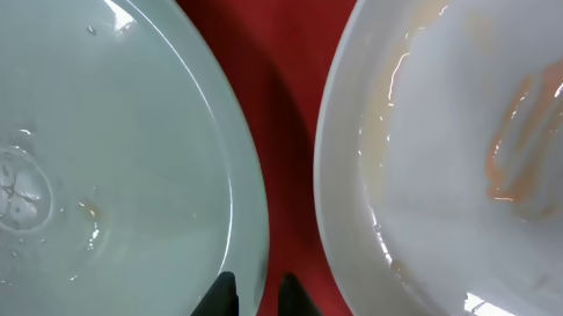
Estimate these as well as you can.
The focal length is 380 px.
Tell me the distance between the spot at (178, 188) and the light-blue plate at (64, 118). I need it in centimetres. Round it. about 4 cm
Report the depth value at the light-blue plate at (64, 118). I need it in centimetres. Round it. about 11 cm
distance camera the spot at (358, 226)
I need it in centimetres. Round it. about 11 cm
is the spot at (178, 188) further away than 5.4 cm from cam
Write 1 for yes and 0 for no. 1
